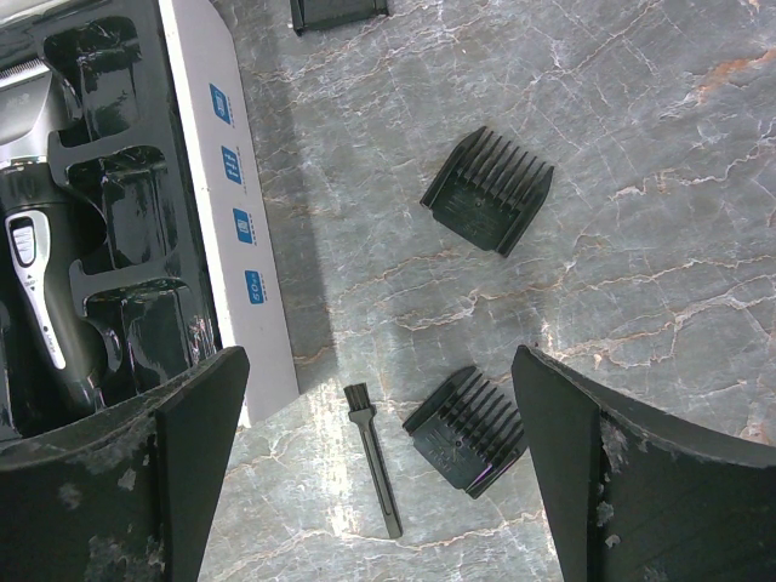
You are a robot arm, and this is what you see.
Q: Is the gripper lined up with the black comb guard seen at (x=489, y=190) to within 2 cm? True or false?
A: False
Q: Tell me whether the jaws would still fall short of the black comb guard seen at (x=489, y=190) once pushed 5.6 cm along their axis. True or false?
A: True
